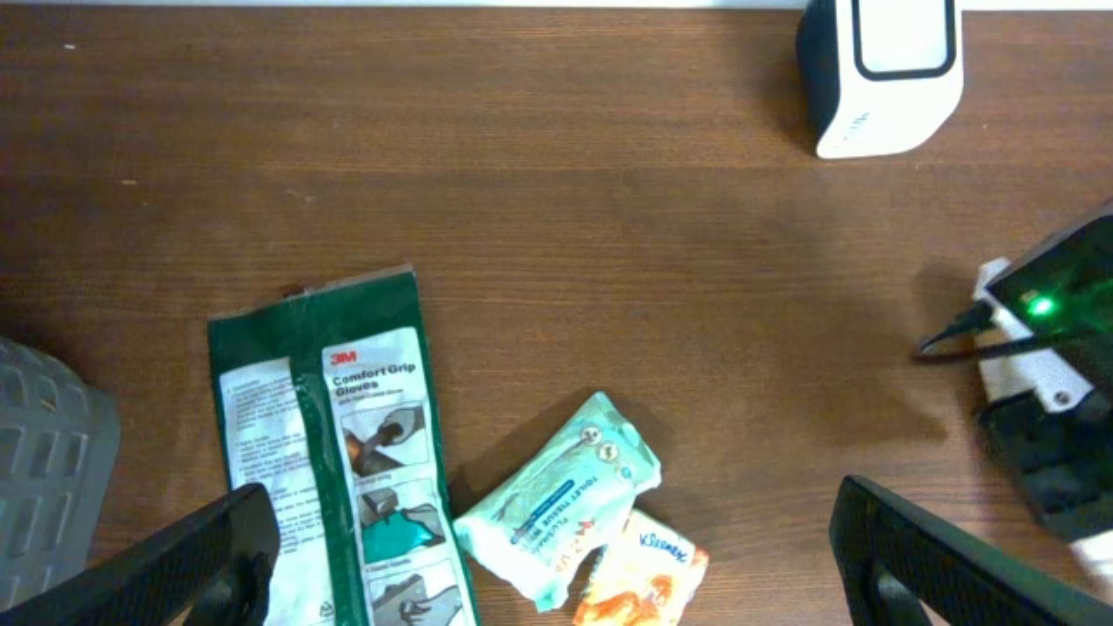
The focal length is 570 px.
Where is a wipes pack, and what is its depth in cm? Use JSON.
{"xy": [553, 512], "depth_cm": 31.9}
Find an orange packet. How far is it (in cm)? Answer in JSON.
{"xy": [647, 576], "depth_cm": 32.5}
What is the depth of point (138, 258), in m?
0.379
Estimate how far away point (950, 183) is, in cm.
43.4
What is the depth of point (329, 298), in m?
0.373
